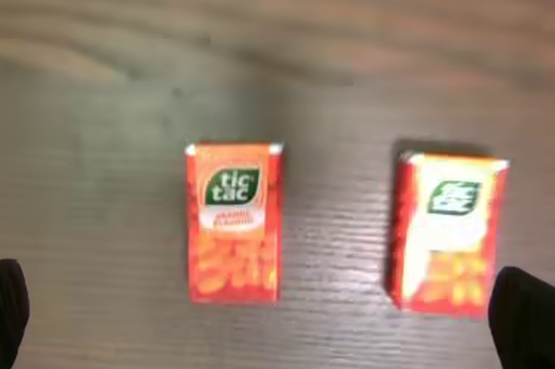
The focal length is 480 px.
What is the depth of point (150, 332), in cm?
20.4
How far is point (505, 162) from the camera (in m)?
0.187
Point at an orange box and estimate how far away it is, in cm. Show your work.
Position in the image: (233, 169)
Edges: (235, 144), (235, 301)
Size in the image = 301 - 144 = 157 px
Actual size ~ 6.4 cm
Distance = focal length * actual size / size in the image = 480 * 6.4 / 157 = 19.6 cm
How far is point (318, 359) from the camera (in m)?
0.203
